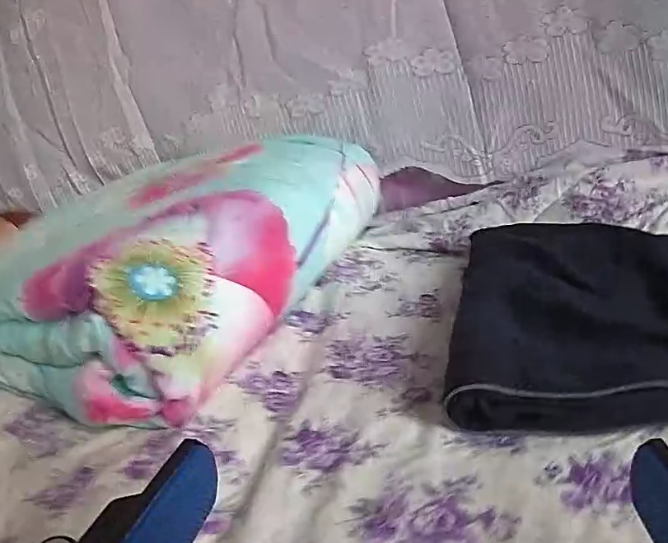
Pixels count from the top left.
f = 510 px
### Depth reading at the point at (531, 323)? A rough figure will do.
I'd estimate 33 cm.

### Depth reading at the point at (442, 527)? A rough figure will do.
I'd estimate 22 cm.

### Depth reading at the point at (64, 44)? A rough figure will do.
I'd estimate 68 cm.

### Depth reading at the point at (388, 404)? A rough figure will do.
I'd estimate 32 cm.

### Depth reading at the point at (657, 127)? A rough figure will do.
I'd estimate 47 cm.

